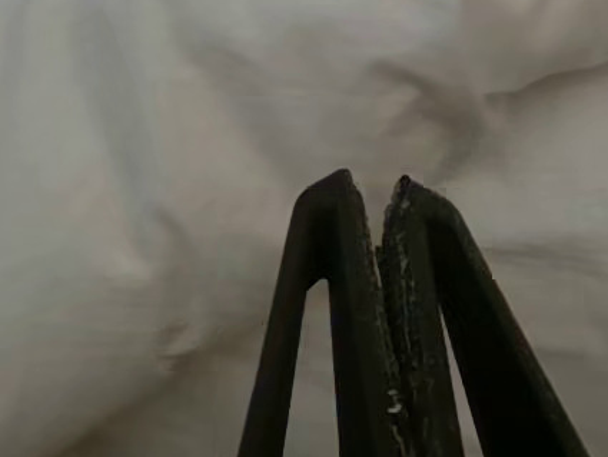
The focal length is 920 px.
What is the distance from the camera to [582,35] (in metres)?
0.34

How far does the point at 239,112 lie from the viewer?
33.5cm

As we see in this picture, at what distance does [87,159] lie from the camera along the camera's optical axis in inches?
13.55

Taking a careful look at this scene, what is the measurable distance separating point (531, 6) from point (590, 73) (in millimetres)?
62

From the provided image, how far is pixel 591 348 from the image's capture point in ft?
1.29

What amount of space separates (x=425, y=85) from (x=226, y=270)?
0.10m

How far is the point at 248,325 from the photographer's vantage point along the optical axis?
1.222ft

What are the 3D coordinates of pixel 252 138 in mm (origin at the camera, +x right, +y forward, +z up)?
(-19, 336, 33)

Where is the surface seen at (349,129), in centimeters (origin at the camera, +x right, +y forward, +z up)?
(1.6, 33.1, 3.5)

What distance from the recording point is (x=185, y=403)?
0.41 meters

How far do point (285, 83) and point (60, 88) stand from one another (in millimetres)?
87

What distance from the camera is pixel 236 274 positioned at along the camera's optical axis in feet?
1.15

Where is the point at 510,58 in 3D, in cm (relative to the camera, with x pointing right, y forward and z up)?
(7.3, 33.1, 6.1)

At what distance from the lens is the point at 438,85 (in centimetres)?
32.6

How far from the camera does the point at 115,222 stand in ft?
1.13

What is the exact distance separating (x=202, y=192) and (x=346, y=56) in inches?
2.84

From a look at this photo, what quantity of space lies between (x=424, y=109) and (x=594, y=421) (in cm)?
17.4
